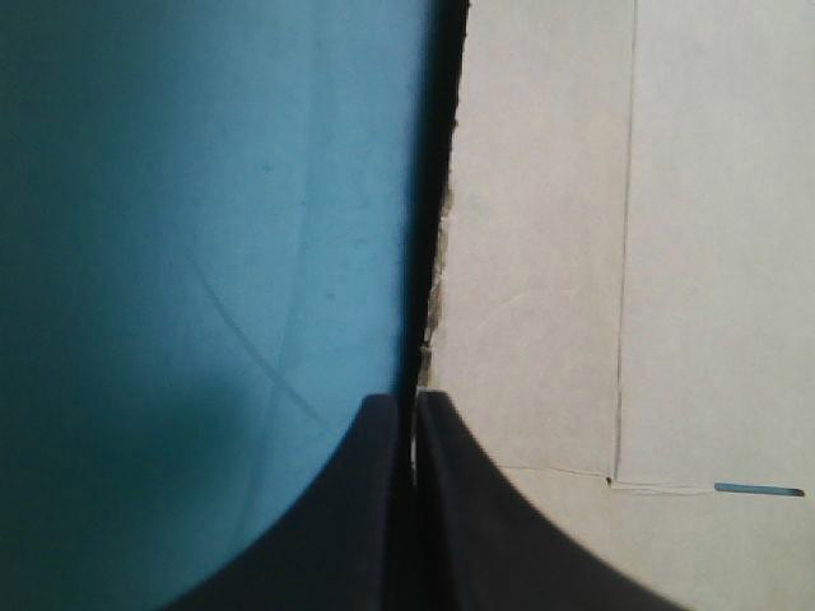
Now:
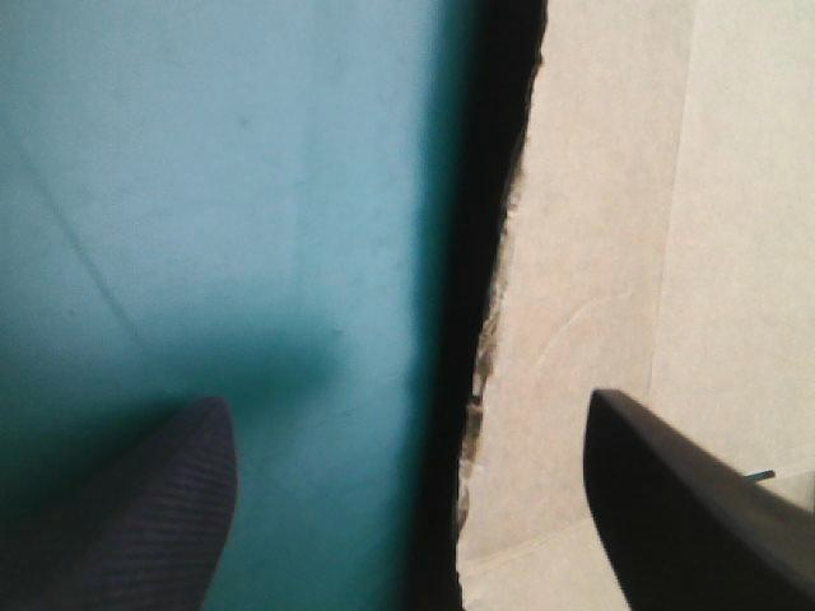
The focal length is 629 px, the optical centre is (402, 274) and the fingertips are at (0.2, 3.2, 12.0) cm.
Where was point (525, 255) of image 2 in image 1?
[458, 247]
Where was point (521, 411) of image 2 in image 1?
[467, 359]
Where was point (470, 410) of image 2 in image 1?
[423, 351]
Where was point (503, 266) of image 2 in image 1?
[440, 253]
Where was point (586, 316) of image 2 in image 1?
[527, 300]
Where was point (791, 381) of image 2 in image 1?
[812, 404]
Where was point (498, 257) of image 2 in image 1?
[437, 247]
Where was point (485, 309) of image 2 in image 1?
[431, 282]
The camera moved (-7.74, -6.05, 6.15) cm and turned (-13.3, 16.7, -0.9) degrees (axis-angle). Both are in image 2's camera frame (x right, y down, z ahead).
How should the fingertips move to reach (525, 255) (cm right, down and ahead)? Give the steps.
Same point in image 1: (458, 247)
Lens distortion: small
Corrected for the turn = (458, 247) rotated by (13.3, -16.7, 0.9) degrees = (272, 93)
Disparity in x = 272 - 525 = -253 px
Pixels from centre = 272 - 402 = -130 px
Depth = (focal length * move right - pixels from centre * move ahead) / disparity = (629 * (-7.74) - (-130) * 6.15) / (-253) = (-4868.46 - (-799.5)) / (-253) = -4068.96 / (-253) = 16.1 cm
Right of the camera = (x - centre x) * depth / focal length = (525 - 402) * 16.1 / 629 = 3.1 cm
Down from the camera = (y - centre y) * depth / focal length = (255 - 274) * 16.1 / 629 = -0.5 cm
From the fingertips = (right, down, depth) - fingertips = (3.1, -0.5, 16.1) - (0.2, 3.2, 12.0) = (2.9, -3.7, 4.1) cm
Would closing now pinch that exact spot? no
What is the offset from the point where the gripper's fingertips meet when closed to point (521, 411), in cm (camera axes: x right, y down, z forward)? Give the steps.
Same point in image 1: (467, 359)
Lens distortion: small
Corrected for the turn = (467, 359) rotated by (13.3, -16.7, 0.9) degrees = (281, 211)
Disparity in x = 281 - 521 = -240 px
Pixels from centre = 281 - 402 = -121 px
Depth = (focal length * move right - pixels from centre * move ahead) / disparity = (629 * (-7.74) - (-121) * 6.15) / (-240) = (-4868.46 - (-744.15)) / (-240) = -4124.31 / (-240) = 17.2 cm
Right of the camera = (x - centre x) * depth / focal length = (521 - 402) * 17.2 / 629 = 3.3 cm
Down from the camera = (y - centre y) * depth / focal length = (411 - 274) * 17.2 / 629 = 3.7 cm
From the fingertips = (right, down, depth) - fingertips = (3.3, 3.7, 17.2) - (0.2, 3.2, 12.0) = (3.1, 0.5, 5.2) cm
Would closing now pinch that exact spot? no
